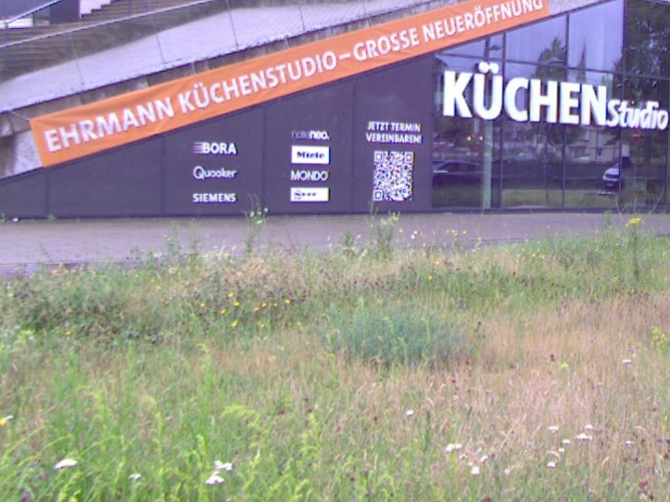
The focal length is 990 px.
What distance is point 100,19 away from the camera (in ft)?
81.4

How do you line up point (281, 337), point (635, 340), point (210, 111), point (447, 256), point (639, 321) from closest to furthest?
point (281, 337)
point (635, 340)
point (639, 321)
point (447, 256)
point (210, 111)

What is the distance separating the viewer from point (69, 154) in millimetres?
16891

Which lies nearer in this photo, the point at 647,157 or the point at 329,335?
the point at 329,335

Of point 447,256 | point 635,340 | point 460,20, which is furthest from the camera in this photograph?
point 460,20

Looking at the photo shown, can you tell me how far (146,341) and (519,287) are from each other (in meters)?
3.71

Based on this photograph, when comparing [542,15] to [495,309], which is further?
[542,15]

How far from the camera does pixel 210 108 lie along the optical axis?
59.6 ft

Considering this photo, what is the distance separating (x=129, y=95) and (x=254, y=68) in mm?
2462

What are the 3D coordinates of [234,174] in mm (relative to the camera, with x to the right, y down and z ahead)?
(-1827, -1370, 18554)

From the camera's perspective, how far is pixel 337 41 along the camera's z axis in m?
19.5

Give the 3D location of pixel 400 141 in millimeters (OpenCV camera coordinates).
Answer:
(1392, -2193, 20467)

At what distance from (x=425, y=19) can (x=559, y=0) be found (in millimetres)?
4022

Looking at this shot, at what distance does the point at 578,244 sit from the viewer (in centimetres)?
1346

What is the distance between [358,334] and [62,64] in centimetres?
1529

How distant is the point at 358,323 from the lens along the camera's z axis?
6.63 metres

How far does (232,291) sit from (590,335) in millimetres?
2879

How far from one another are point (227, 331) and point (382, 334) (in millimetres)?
1155

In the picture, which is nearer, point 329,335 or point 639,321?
point 329,335

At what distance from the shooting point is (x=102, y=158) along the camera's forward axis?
17235 mm

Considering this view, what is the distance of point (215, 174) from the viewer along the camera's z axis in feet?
60.2

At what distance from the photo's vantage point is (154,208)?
17.8 metres

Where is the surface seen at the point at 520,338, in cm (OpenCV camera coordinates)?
(130, 58, 682)
